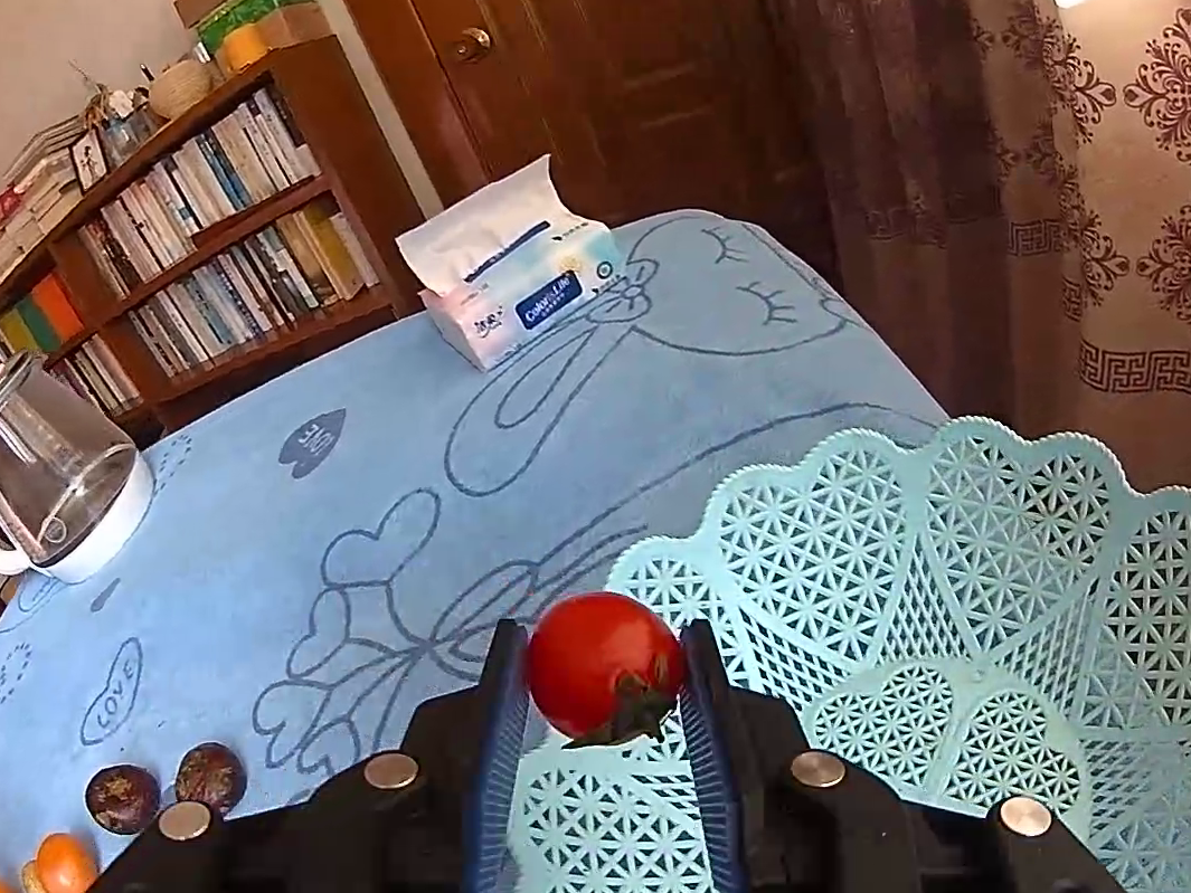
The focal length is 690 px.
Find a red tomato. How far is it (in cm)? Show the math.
Position in the image: (603, 663)
Opposite edges: (586, 593), (624, 742)
Size in the image = √((624 − 586)² + (742 − 593)²) = 154 px
Real size ≈ 2.7 cm
Distance = focal length × real size / size in the image = 690 × 2.7 / 154 = 12.1 cm
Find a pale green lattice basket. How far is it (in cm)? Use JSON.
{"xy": [1054, 633], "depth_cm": 18.1}
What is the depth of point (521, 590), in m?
0.296
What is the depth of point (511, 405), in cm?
40.5
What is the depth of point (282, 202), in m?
1.129
